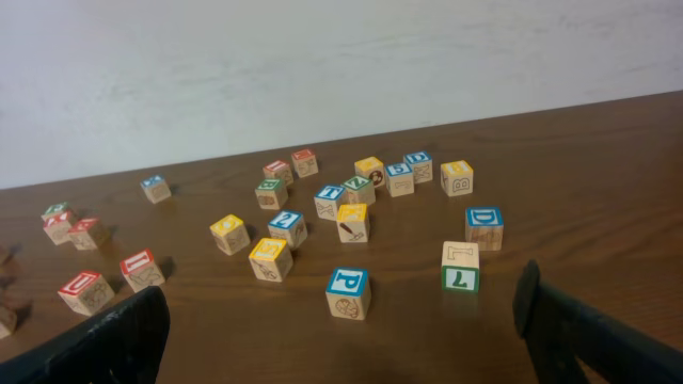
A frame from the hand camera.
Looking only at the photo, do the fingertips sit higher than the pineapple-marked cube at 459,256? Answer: no
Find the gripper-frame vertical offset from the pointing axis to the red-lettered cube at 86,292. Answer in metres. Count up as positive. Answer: -0.161
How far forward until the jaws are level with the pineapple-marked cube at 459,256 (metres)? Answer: 0.173
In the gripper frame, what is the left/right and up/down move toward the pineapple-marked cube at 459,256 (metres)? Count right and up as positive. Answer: [+0.102, -0.101]
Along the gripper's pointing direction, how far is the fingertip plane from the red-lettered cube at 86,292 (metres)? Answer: 0.192
